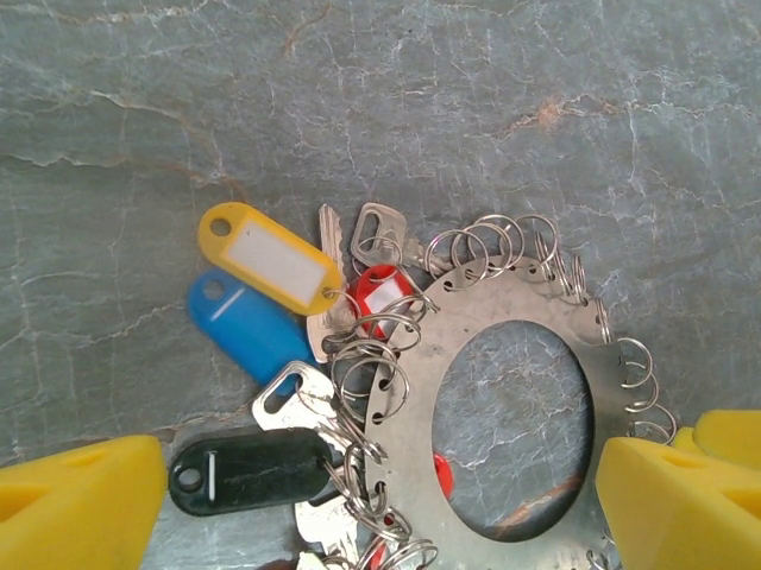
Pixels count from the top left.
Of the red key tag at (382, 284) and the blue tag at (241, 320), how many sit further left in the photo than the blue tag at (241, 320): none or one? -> none
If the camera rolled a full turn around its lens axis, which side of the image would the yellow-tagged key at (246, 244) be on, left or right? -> left
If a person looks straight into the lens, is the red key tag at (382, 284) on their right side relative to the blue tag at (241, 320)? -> no
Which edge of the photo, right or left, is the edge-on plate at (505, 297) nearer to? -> right
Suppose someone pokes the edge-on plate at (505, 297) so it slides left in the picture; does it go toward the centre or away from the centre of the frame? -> toward the centre
